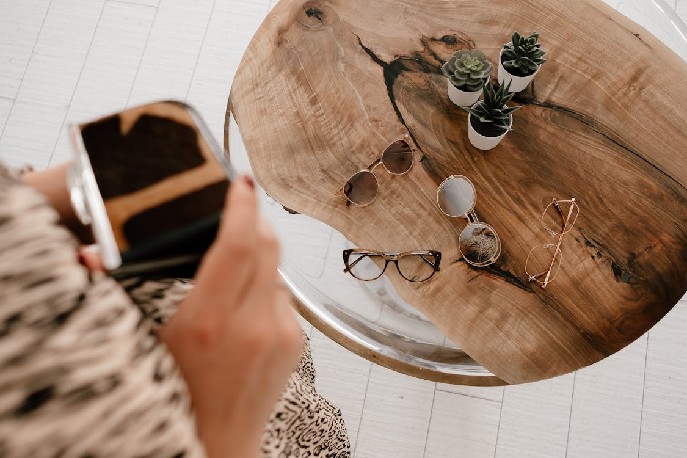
[INFO] the rose gold sunglasses at column 551, row 252 z distance from camera: 74.1 cm.
[INFO] the white ceramic pot at column 514, row 79 est. width: 4.8 cm.
[INFO] the white ceramic pot at column 514, row 79 camera distance: 75.3 cm.
